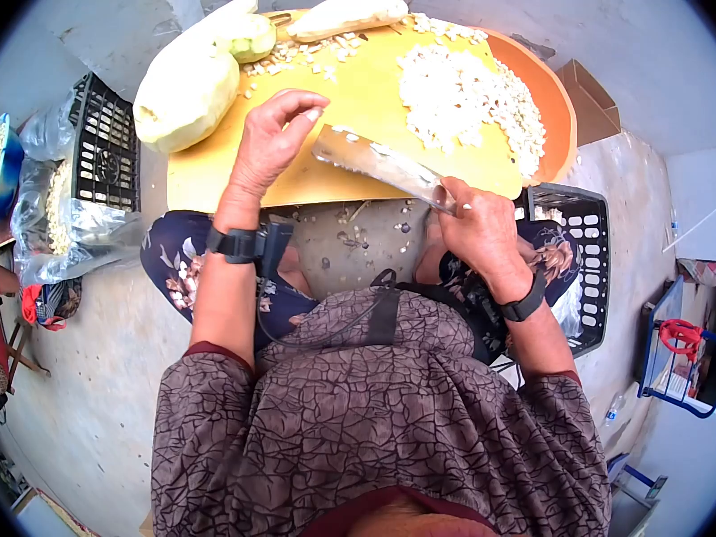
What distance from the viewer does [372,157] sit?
1.016 ft

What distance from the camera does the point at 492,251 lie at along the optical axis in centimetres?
25.1

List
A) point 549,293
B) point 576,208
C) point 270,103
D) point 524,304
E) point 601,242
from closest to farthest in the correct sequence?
1. point 270,103
2. point 524,304
3. point 549,293
4. point 601,242
5. point 576,208

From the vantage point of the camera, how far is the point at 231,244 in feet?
0.841

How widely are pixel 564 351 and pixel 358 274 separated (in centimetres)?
52.0

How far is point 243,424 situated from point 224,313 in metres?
0.118

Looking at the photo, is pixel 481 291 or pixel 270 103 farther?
pixel 481 291

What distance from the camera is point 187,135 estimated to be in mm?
268

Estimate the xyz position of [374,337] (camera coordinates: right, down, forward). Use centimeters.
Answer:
(1.9, 8.0, 31.4)

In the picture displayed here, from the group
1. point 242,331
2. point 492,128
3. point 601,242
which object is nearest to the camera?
point 242,331

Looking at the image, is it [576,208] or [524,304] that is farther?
[576,208]

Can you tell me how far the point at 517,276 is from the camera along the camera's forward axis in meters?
0.251

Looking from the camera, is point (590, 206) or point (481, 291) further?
point (590, 206)

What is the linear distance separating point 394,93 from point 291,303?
36.6cm

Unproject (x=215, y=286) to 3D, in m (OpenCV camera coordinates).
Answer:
(-0.147, 0.018, 0.255)

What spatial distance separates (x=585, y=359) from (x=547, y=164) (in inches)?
35.57

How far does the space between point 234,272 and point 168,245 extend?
9.6 cm

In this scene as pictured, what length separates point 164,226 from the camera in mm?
270

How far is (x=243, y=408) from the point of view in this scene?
209 mm

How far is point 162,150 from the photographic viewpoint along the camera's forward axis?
276mm

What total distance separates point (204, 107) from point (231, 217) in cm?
15.4

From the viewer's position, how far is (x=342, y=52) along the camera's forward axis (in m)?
0.354

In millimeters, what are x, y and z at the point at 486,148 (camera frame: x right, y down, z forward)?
(222, -209, 407)
